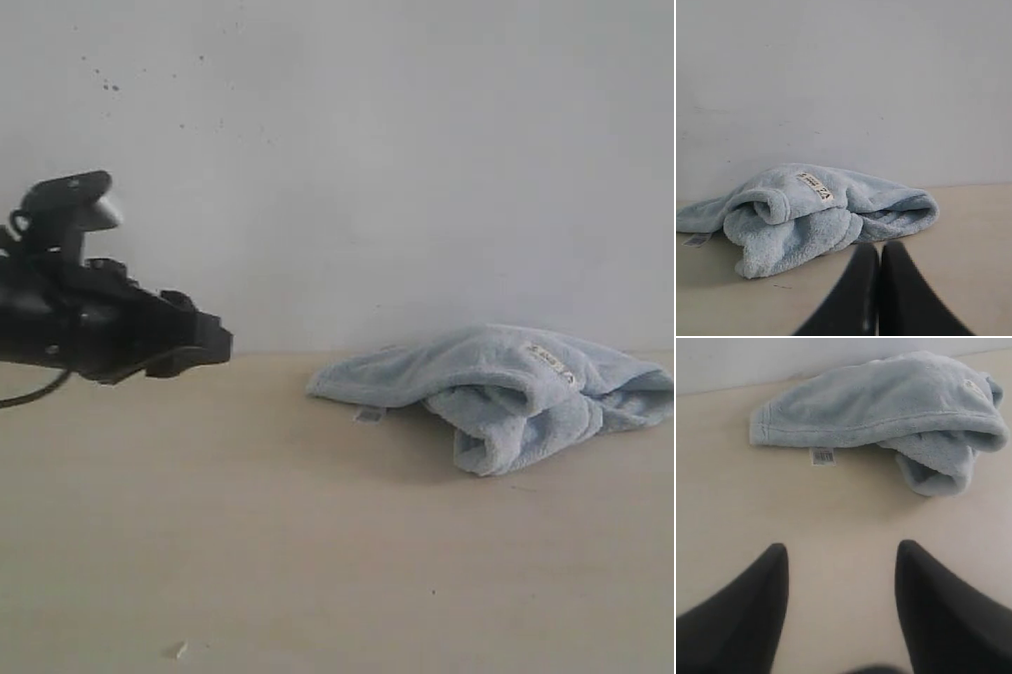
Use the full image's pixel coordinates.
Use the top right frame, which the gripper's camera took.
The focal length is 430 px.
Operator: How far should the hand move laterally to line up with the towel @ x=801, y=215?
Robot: Left: 8.7 cm
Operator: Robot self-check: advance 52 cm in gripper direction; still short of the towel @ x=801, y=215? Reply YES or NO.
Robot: NO
